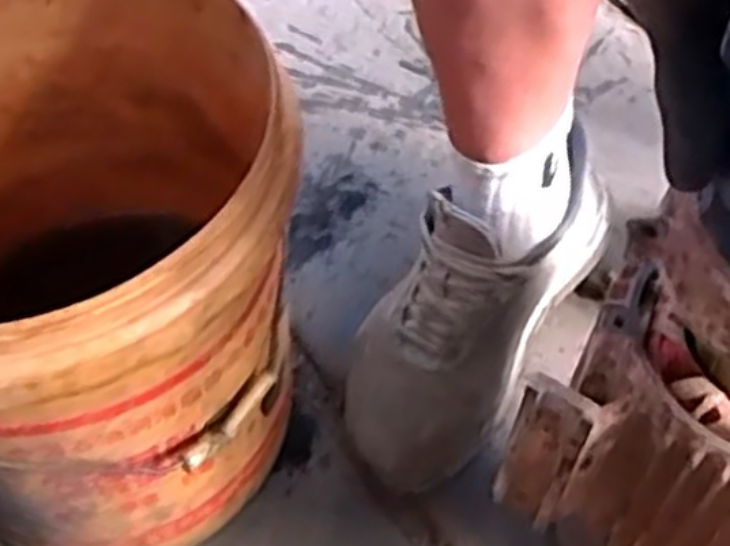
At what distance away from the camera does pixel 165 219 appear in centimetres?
76.3

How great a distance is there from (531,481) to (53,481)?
26.9cm

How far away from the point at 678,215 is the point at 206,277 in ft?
0.71

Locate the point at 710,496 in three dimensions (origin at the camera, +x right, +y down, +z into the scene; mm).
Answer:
(162, 103, 490)

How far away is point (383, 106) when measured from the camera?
986 millimetres

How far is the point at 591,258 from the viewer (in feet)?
2.67

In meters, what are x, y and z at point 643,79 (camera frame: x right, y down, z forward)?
(0.282, -0.197, 1.001)

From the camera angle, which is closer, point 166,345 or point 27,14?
point 166,345

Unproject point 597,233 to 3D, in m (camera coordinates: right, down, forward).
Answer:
(0.186, -0.033, 0.806)

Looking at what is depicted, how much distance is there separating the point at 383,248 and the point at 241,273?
39.1 centimetres

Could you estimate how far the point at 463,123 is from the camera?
638 mm

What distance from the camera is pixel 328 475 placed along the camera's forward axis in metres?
0.76

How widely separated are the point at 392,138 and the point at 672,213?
1.792 feet

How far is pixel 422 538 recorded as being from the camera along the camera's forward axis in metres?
0.73

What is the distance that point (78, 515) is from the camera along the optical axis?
2.037 feet

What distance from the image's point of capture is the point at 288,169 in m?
0.52

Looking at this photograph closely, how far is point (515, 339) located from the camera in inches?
29.25

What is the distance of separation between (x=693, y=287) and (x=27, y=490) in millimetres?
390

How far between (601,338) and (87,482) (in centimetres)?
30.1
